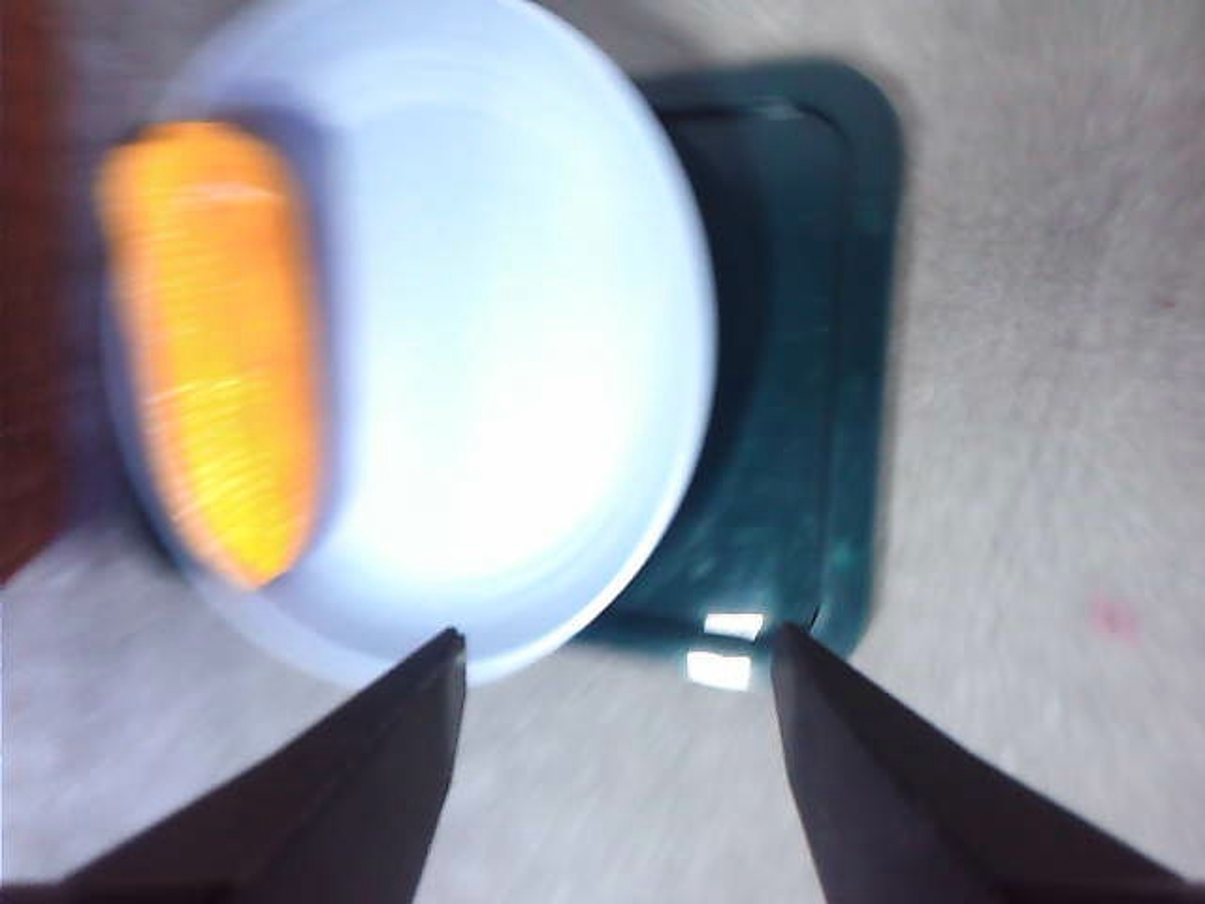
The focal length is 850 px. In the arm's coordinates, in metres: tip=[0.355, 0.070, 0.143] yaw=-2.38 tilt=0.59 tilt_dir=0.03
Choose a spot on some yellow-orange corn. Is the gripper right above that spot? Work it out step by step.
Yellow-orange corn: at (202, 211)
Spot straight below the gripper: (807, 566)
Offset right in the image ≈ -0.156 m
Offset up in the image ≈ 0.095 m
Image right, in the arm's axes = (cos(yaw), sin(yaw)) = (cos(-2.38), sin(-2.38)) = (-0.724, -0.690)
Image up, in the arm's axes = (-sin(yaw), cos(yaw)) = (0.690, -0.724)
Move = offset right · image right + offset up · image up = -0.156 · (-0.724, -0.690) + 0.095 · (0.690, -0.724) = (0.178, 0.039) m
Target = tip + move = (0.355, 0.070) + (0.178, 0.039) = (0.533, 0.109) m
Distance to move = √(0.178² + 0.039²) = 0.182 m
Lined up (within 0.02 m)? 0.182 ≥ 0.02, so no
